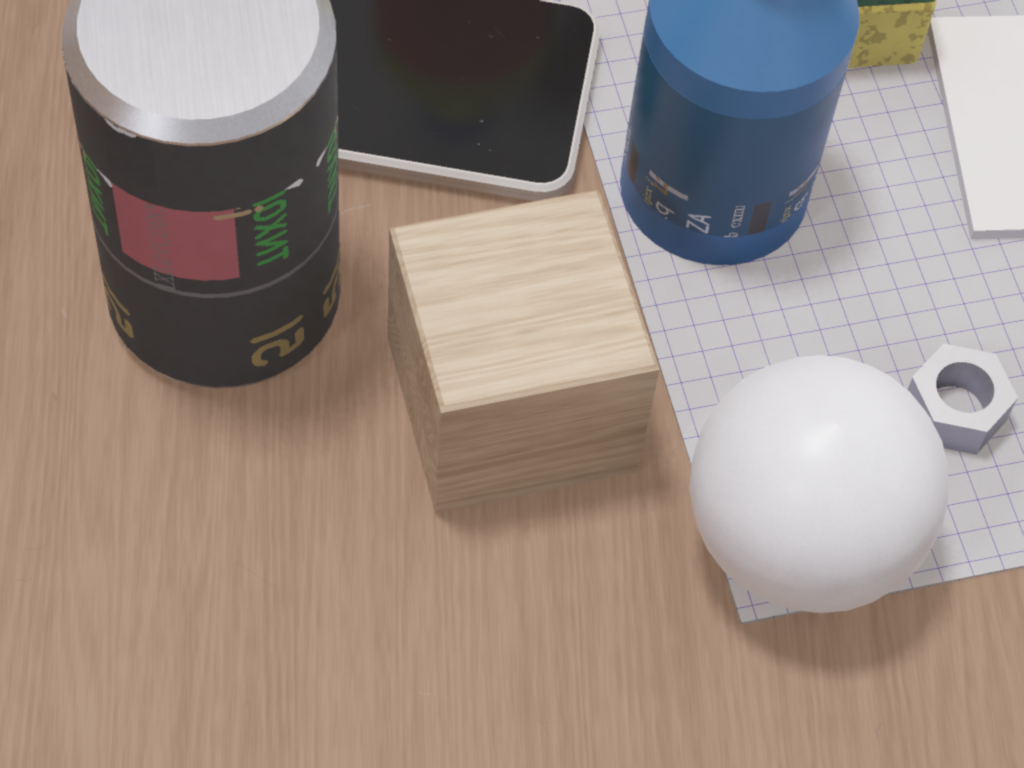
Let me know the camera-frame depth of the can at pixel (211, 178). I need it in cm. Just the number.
55.5
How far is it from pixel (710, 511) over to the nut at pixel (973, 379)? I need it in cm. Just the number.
10.8
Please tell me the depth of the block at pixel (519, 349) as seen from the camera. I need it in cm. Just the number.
59.0
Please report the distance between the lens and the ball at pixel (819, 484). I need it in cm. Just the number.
56.7
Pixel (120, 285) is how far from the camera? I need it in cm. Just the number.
61.5
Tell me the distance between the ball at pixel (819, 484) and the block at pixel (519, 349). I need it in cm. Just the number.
8.4
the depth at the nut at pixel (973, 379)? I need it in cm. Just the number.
65.1
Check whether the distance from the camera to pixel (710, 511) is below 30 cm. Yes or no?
No.
